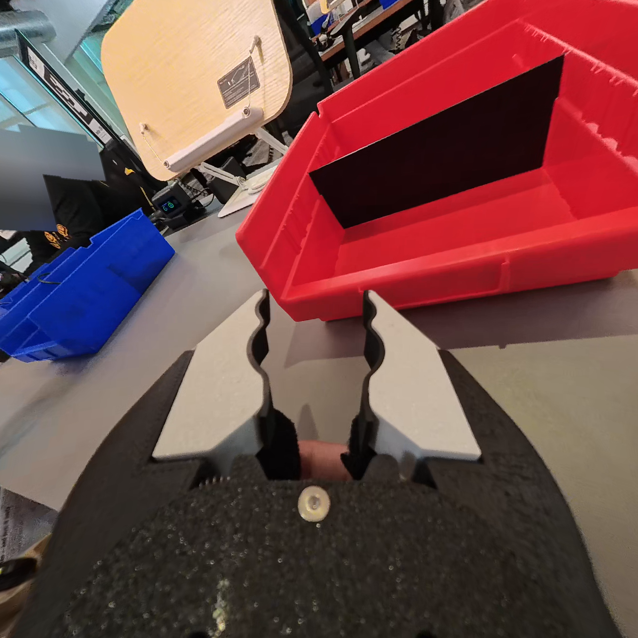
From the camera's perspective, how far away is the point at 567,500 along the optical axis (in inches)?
4.26

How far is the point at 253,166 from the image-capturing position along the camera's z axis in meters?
3.100

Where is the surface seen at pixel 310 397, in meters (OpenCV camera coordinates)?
(-0.006, 0.058, 0.197)

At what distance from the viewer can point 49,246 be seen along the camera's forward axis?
4.252 ft

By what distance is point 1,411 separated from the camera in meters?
0.488

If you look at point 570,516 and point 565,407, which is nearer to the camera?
point 570,516

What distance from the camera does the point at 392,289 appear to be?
6.50 inches

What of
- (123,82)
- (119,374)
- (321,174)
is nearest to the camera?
(321,174)

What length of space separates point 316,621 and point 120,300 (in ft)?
1.895

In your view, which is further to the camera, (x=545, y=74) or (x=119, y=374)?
(x=119, y=374)

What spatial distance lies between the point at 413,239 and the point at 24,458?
532mm

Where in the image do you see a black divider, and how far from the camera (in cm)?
[438, 152], 22.9 cm

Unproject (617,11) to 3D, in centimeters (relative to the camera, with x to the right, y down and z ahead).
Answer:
(14.8, -15.3, 13.3)

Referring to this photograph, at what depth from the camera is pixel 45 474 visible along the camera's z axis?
0.294 meters

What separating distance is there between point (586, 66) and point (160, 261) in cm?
63.9

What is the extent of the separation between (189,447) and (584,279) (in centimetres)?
20.0

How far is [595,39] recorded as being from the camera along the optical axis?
15.1 centimetres

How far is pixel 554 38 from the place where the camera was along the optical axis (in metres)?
0.189
